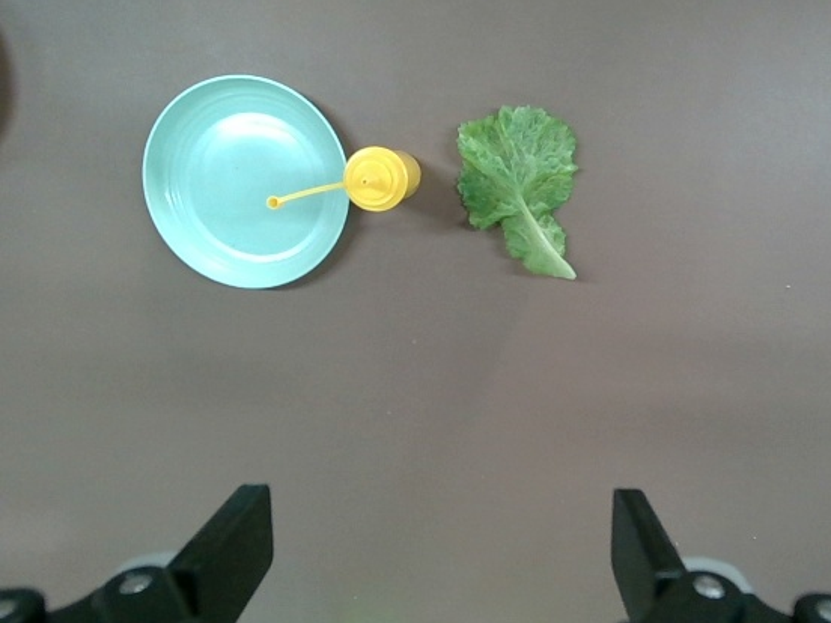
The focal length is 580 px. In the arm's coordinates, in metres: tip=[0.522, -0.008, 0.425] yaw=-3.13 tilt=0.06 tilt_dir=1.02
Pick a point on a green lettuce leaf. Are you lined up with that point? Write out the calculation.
Green lettuce leaf: pixel (517, 151)
Going straight down, the gripper lands at: (483, 278)
Gap right in the picture ≈ 0.033 m
Gap up in the picture ≈ 0.123 m
Picture right, in the arm's axes = (cos(yaw), sin(yaw)) = (cos(-3.13), sin(-3.13)) = (-1.000, -0.012)
Picture up, in the arm's axes = (-sin(yaw), cos(yaw)) = (0.012, -1.000)
Move = gap right × picture right + gap up × picture up = 0.033 × (-1.000, -0.012) + 0.123 × (0.012, -1.000) = (-0.032, -0.123) m
Target = tip + move = (0.522, -0.008) + (-0.032, -0.123) = (0.490, -0.131) m
Distance to move = √((-0.032)² + (-0.123)²) = 0.127 m
Lined up (within 0.02 m)? 0.127 ≥ 0.02, so no
